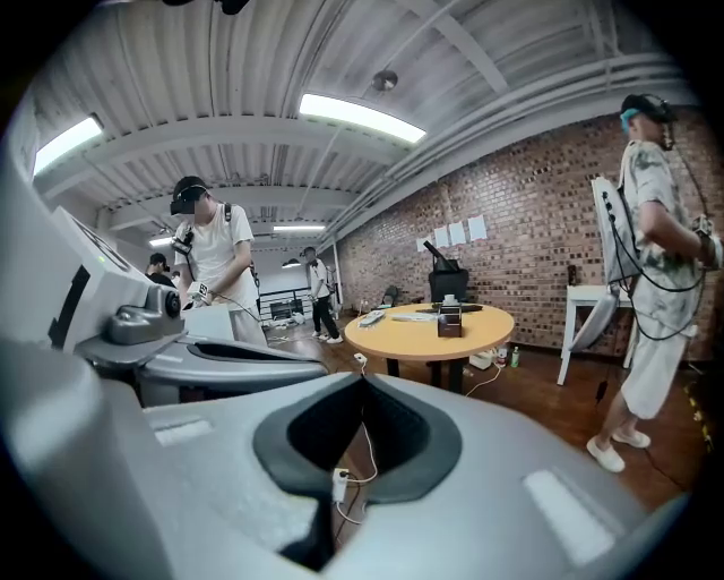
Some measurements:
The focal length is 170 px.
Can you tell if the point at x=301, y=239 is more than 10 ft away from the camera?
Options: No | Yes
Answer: Yes
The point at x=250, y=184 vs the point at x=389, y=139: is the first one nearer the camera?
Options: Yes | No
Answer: No
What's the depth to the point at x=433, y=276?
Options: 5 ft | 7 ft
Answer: 7 ft
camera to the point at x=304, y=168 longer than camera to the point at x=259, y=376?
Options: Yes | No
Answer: Yes
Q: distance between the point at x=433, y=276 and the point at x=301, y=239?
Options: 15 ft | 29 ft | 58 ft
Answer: 15 ft
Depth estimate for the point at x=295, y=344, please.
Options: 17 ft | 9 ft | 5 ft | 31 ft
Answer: 9 ft
